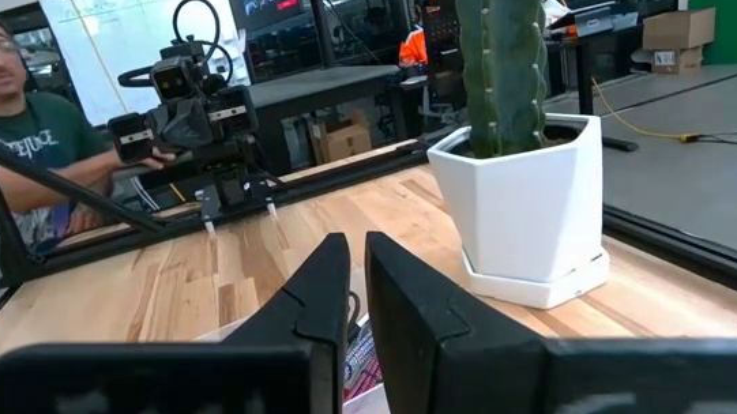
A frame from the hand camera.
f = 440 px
Query: Width across the box at (677,30), please.
Result: about 0.36 metres
Query: Which one is closer up, the box at (677,30) or the white pot at (522,198)?
Result: the white pot
Query: Not the pixel distance, the real one: how far is the white pot at (522,198) from the box at (677,30)?
Result: about 5.35 metres
